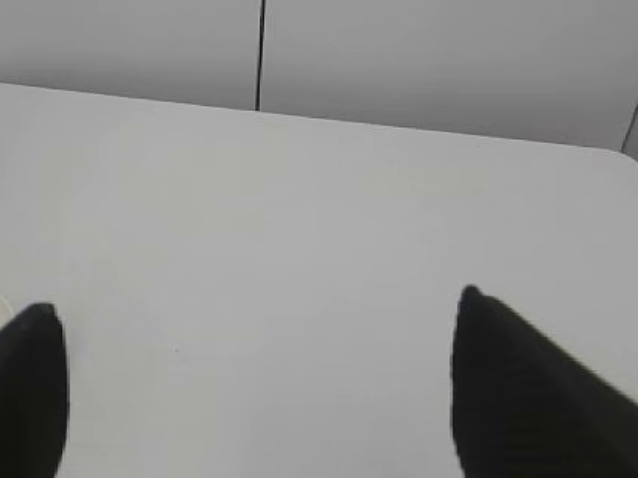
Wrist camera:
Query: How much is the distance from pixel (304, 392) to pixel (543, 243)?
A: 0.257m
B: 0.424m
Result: A
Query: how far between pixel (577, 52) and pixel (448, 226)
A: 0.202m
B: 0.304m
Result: B
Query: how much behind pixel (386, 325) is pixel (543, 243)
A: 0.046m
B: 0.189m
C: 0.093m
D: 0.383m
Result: C
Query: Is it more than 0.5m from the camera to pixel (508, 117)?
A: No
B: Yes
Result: B
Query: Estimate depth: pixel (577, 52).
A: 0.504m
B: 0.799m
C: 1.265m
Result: B
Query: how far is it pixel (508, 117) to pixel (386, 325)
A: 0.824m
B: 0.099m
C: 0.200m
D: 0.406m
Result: D
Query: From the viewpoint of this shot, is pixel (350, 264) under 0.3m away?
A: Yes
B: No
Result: B
